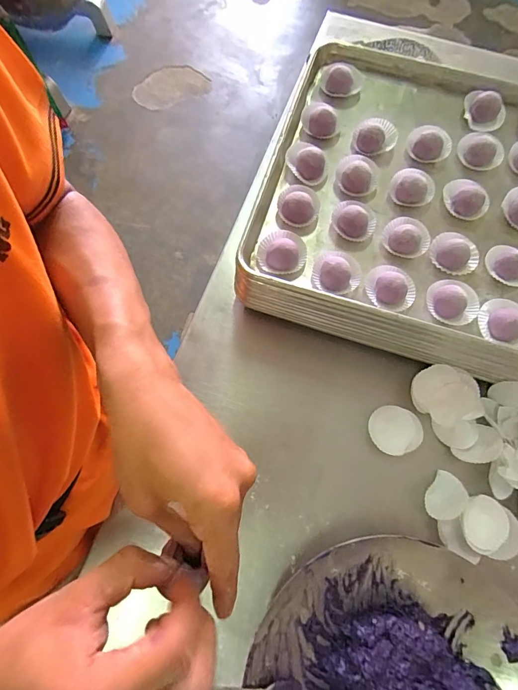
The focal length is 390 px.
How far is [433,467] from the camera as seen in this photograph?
0.51 metres

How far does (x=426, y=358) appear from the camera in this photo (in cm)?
51.1

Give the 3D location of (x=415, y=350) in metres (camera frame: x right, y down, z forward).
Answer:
(0.204, 0.007, 0.502)

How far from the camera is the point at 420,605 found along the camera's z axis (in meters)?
0.44

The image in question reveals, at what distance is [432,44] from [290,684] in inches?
41.25

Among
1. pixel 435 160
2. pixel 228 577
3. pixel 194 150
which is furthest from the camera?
pixel 194 150

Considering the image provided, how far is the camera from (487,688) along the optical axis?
0.41m

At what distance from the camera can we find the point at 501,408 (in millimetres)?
519

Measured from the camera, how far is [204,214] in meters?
1.58

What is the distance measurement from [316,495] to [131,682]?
36.3cm

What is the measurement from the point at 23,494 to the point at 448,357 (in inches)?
18.69

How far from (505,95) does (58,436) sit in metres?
0.73

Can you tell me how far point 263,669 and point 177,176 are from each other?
1677 millimetres

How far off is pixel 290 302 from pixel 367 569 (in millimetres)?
322

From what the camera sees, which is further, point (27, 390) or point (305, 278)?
point (305, 278)

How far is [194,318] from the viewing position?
56.6cm

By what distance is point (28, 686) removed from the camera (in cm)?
15.9

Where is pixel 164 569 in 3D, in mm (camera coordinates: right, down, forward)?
(-53, 126, 217)

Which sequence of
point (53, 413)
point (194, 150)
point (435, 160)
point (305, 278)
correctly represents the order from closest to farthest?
point (53, 413)
point (305, 278)
point (435, 160)
point (194, 150)

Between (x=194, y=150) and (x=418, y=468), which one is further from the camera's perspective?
(x=194, y=150)

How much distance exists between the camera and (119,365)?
0.23 meters

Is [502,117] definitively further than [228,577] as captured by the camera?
Yes

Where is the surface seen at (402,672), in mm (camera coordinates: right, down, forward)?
(146, 333, 392)
